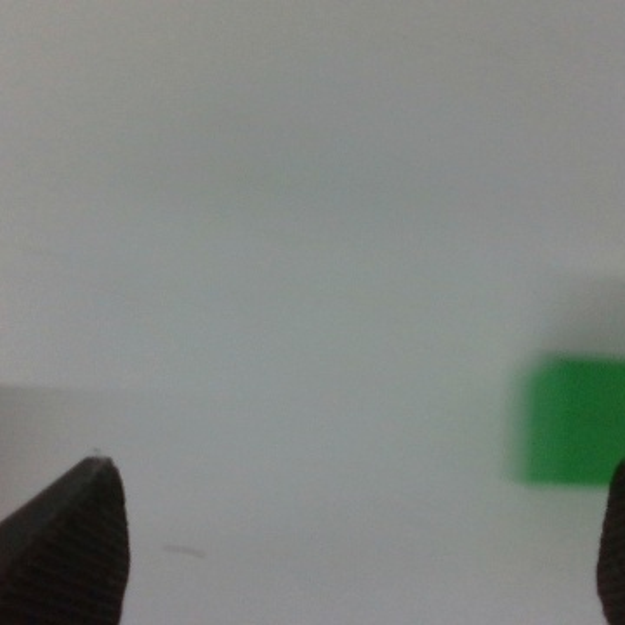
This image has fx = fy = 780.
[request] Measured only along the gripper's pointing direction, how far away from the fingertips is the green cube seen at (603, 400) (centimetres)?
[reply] 16.5 centimeters.
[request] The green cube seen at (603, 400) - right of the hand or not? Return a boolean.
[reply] True
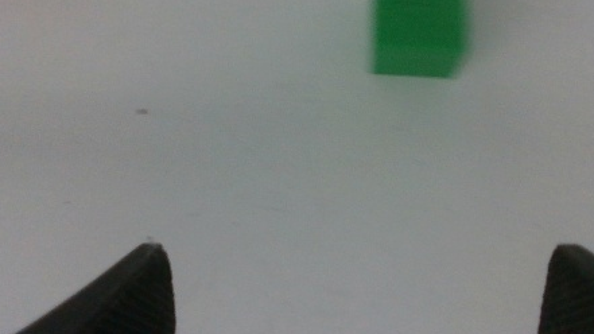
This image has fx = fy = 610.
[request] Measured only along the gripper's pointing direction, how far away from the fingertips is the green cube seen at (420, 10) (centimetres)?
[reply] 22.7 centimeters.
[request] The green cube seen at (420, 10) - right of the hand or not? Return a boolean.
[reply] True
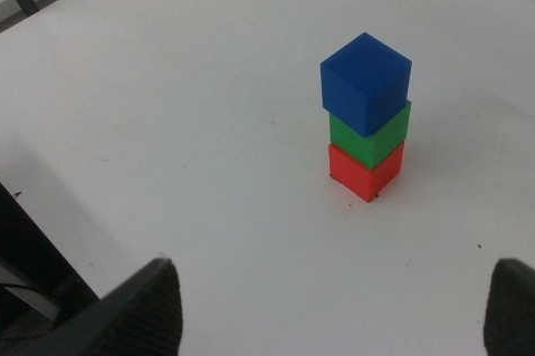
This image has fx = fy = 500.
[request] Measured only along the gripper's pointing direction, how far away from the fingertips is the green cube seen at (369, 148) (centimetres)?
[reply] 29.5 centimeters.
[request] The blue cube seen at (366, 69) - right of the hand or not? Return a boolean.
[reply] True
